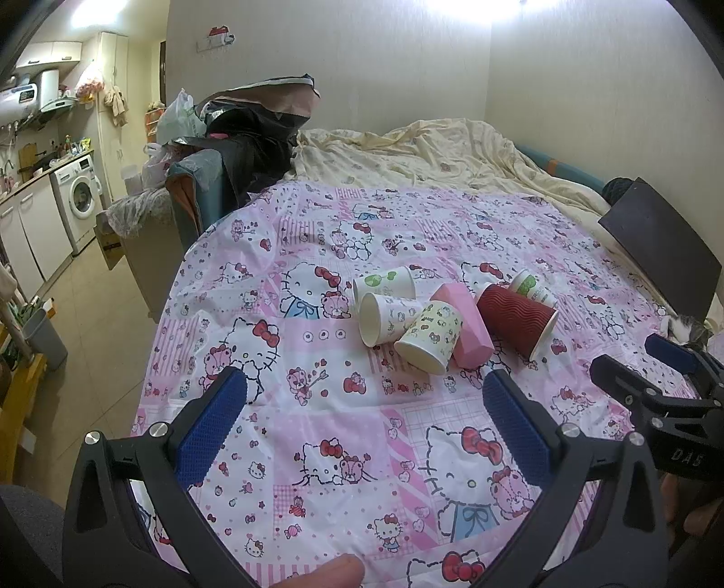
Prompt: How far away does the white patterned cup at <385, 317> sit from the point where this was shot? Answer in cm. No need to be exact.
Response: 33 centimeters.

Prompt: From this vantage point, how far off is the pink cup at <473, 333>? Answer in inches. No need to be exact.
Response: 13 inches.

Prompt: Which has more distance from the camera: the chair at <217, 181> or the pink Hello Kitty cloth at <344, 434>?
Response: The chair.

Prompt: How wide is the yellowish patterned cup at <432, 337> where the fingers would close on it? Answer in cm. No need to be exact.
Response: 8 centimeters.

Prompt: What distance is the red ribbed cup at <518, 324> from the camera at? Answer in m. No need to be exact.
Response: 0.35 meters.

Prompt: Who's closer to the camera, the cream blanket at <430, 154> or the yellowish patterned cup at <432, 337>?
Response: The yellowish patterned cup.

